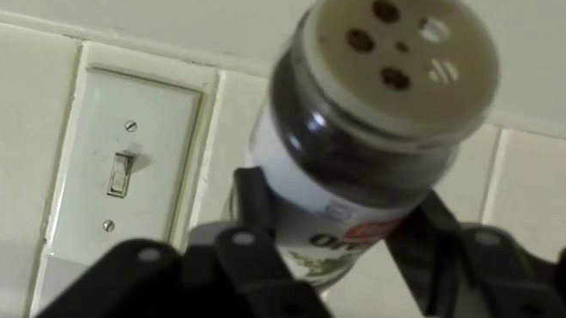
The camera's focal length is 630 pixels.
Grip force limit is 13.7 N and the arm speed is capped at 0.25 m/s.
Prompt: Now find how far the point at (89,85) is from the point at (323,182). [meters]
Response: approx. 0.237 metres

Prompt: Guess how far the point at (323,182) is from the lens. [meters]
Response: approx. 0.137 metres

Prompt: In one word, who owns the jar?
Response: Unknown; the photo can't tell.

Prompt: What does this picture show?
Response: A black gripper holds a spice jar with a holed shaker lid in front of a pale tiled wall with a switch plate.

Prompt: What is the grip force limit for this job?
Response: The grip force limit is 13.7 N.

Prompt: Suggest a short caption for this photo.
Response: Gripper holding a spice jar

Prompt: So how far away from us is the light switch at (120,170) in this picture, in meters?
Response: approx. 0.344 metres

